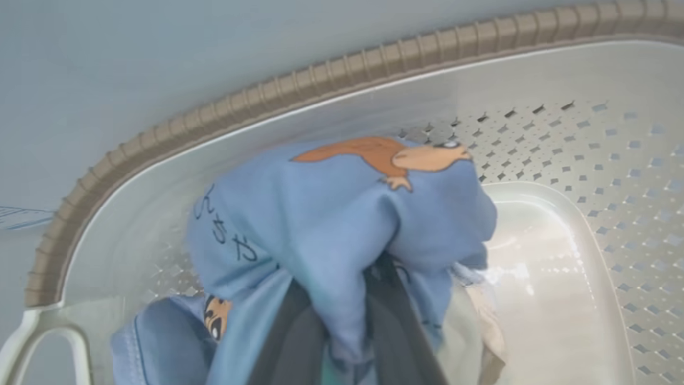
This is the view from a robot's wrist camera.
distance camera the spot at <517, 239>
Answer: 24cm.
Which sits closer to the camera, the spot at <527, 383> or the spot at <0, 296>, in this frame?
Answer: The spot at <0, 296>.
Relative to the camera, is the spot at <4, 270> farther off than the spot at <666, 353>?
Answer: No.
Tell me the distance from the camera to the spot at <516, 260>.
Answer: 24cm.
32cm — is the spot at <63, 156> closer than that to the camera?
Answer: Yes.
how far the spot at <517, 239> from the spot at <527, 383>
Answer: 10cm.
